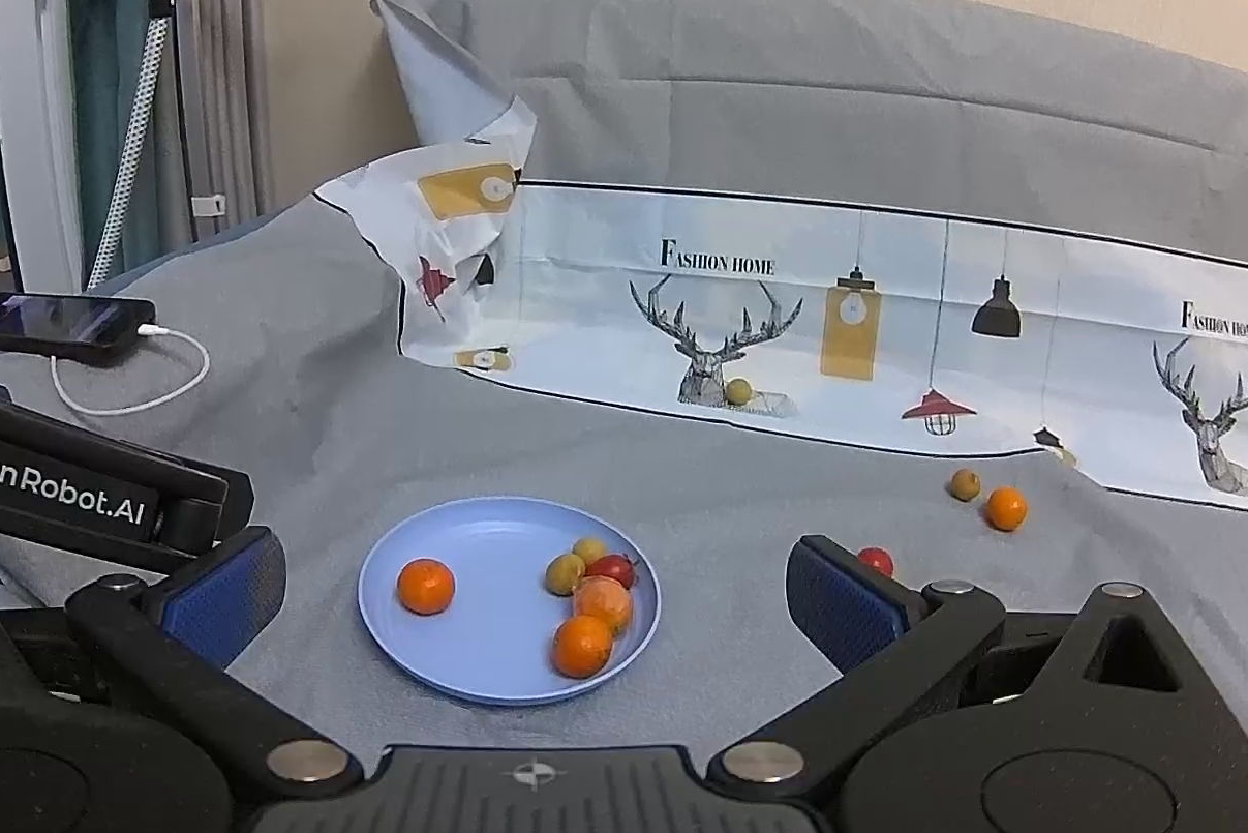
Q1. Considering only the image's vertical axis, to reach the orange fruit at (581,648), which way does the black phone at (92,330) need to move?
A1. Down.

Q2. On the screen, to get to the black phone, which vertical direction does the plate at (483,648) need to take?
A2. Up.

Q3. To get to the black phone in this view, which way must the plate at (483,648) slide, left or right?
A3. Left.

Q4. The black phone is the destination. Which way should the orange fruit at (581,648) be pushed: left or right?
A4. Left.

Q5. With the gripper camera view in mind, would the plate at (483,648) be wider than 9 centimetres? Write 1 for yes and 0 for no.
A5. 1

